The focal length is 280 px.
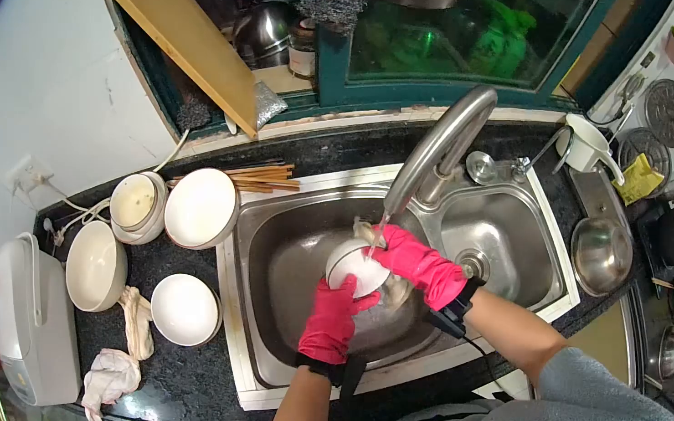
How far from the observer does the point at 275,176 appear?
21.96 inches

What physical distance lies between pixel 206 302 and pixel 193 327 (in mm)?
44

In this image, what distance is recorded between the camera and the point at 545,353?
0.242 m

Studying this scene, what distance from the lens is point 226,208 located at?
1.481 ft

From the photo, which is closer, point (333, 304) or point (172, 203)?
point (333, 304)

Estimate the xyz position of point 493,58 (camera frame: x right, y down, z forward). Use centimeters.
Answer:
(34.9, -36.0, 50.3)

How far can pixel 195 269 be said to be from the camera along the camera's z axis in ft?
1.593

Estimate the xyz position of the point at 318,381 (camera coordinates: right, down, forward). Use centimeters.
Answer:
(-3.1, 22.5, 31.9)

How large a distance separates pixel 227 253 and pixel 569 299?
2.503 ft

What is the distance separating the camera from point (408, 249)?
16.06 inches

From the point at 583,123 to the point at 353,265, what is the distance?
75.8cm

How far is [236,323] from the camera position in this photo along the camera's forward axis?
1.444 ft

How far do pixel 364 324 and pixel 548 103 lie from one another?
2.642 feet

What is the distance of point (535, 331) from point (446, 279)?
5.74 inches

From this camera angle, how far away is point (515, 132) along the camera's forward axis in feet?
1.985

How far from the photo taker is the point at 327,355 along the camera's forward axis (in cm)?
34.7

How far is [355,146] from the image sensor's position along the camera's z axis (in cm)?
57.1

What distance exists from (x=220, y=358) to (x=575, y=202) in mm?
922

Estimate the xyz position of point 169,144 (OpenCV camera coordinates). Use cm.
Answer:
(-35.1, -13.8, 49.3)
